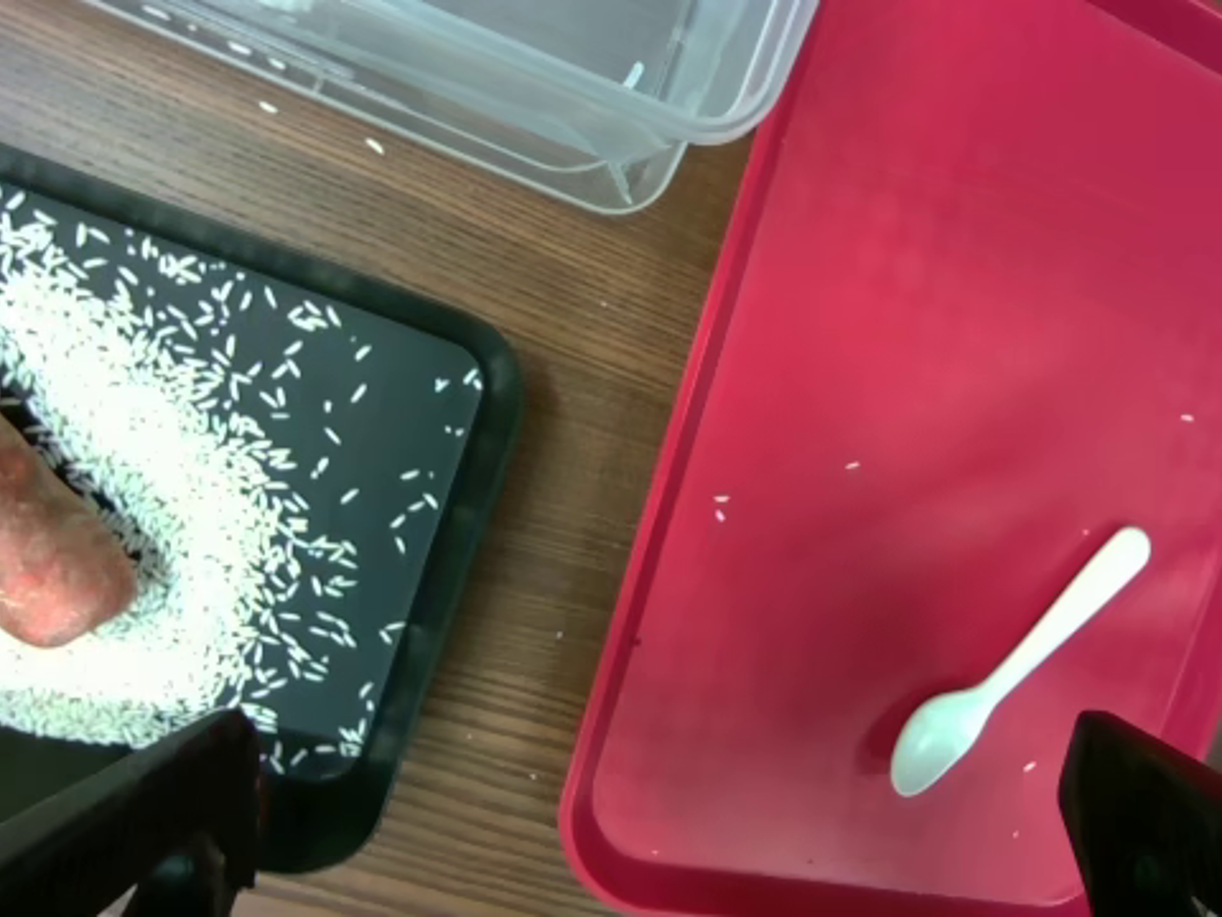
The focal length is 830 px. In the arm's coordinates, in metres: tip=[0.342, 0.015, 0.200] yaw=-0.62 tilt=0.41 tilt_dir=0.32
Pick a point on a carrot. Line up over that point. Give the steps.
Carrot: pixel (47, 569)
Spot straight below the gripper: (519, 479)
Offset right in the image ≈ -0.135 m
Offset up in the image ≈ -0.016 m
Image right, in the arm's axes = (cos(yaw), sin(yaw)) = (cos(-0.62), sin(-0.62)) = (0.814, -0.581)
Image up, in the arm's axes = (-sin(yaw), cos(yaw)) = (0.581, 0.814)
Move = offset right × image right + offset up × image up = -0.135 × (0.814, -0.581) + (-0.016) × (0.581, 0.814) = (-0.119, 0.065) m
Target = tip + move = (0.342, 0.015) + (-0.119, 0.065) = (0.223, 0.080) m
Distance to move = √((-0.119)² + 0.065²) = 0.136 m
Lined up before the move (within 0.02 m)? 0.136 ≥ 0.02, so no
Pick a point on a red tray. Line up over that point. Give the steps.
Red tray: pixel (1070, 207)
Spot straight below the gripper: (519, 479)
Offset right in the image ≈ 0.225 m
Offset up in the image ≈ 0.108 m
Image right, in the arm's axes = (cos(yaw), sin(yaw)) = (cos(-0.62), sin(-0.62)) = (0.814, -0.581)
Image up, in the arm's axes = (-sin(yaw), cos(yaw)) = (0.581, 0.814)
Move = offset right × image right + offset up × image up = 0.225 × (0.814, -0.581) + 0.108 × (0.581, 0.814) = (0.246, -0.043) m
Target = tip + move = (0.342, 0.015) + (0.246, -0.043) = (0.588, -0.028) m
Distance to move = √(0.246² + (-0.043)²) = 0.250 m
Lined up before the move (within 0.02 m)? 0.250 ≥ 0.02, so no
